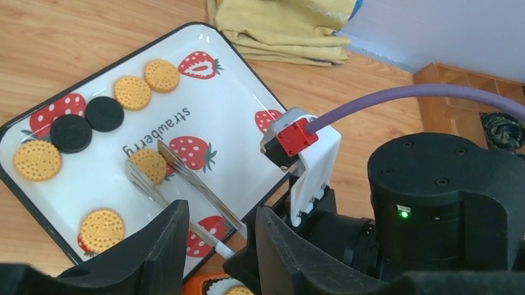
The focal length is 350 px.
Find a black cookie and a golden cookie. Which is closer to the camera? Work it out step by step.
Black cookie: at (104, 113), depth: about 42.7 cm
Golden cookie: at (38, 162), depth: about 38.2 cm
Compare the depths: 38.2 < 42.7
Closer to the camera: golden cookie
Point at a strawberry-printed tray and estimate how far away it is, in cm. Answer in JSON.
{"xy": [210, 118], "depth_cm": 48.9}
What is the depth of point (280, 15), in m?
0.558
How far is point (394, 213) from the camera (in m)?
0.179
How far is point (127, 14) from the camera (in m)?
0.492
